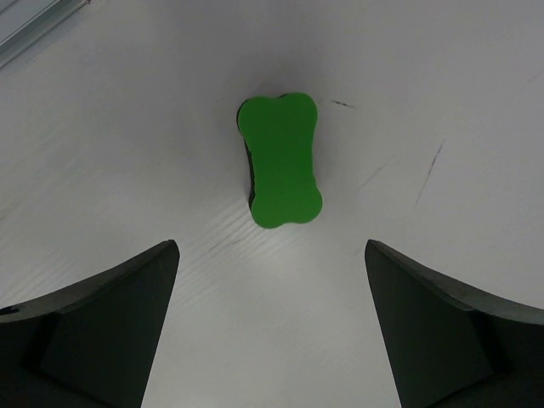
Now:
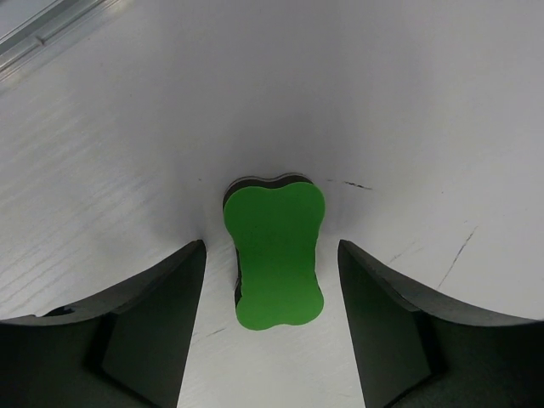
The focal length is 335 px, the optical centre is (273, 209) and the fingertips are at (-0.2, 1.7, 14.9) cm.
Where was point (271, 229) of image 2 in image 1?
[275, 131]
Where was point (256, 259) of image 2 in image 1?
[266, 161]
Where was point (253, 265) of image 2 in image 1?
[264, 166]
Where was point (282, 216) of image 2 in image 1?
[283, 120]
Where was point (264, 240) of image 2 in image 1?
[270, 141]
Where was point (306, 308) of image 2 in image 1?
[308, 207]
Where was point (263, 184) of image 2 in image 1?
[267, 97]
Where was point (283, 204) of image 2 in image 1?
[284, 110]
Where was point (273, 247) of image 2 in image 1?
[277, 147]
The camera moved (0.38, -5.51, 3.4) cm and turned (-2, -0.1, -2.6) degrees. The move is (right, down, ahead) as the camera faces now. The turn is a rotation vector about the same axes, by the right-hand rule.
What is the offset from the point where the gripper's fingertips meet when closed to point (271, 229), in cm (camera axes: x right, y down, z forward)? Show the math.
In image 1: (275, 131)
Lens distortion: small
With the camera's turn undone = (275, 131) rotated by (2, 0.1, 2.6) degrees = (279, 119)
Parallax in y = 119 - 229 = -110 px
Pixels from centre = 119 - 209 = -90 px
Depth = (focal length · move down - pixels from centre · move ahead) / parallax = (335 · (-5.51) - (-90) · 3.4) / (-110) = (-1845.85 - (-306)) / (-110) = -1539.85 / (-110) = 14.0 cm
Right of the camera = (x - centre x) · depth / focal length = (271 - 273) · 14.0 / 335 = -0.1 cm
Down from the camera = (y - centre y) · depth / focal length = (229 - 209) · 14.0 / 335 = 0.8 cm
From the fingertips = (right, down, depth) - fingertips = (-0.1, 0.8, 14.0) - (-0.2, 1.7, 14.9) = (0.1, -0.9, -0.9) cm
If I closed now, would that point be between the fingertips? maybe
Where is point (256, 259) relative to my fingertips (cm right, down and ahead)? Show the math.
In image 1: (266, 161)
Lens distortion: small
With the camera's turn undone = (266, 161) rotated by (2, 0.1, 2.6) degrees = (269, 149)
Parallax in y = 149 - 259 = -110 px
Pixels from centre = 149 - 209 = -60 px
Depth = (focal length · move down - pixels from centre · move ahead) / parallax = (335 · (-5.51) - (-60) · 3.4) / (-110) = (-1845.85 - (-204)) / (-110) = -1641.85 / (-110) = 14.9 cm
Right of the camera = (x - centre x) · depth / focal length = (256 - 273) · 14.9 / 335 = -0.8 cm
Down from the camera = (y - centre y) · depth / focal length = (259 - 209) · 14.9 / 335 = 2.2 cm
From the fingertips = (right, down, depth) - fingertips = (-0.8, 2.2, 14.9) - (-0.2, 1.7, 14.9) = (-0.6, 0.5, 0.0) cm
If I closed now, would that point be between the fingertips? yes
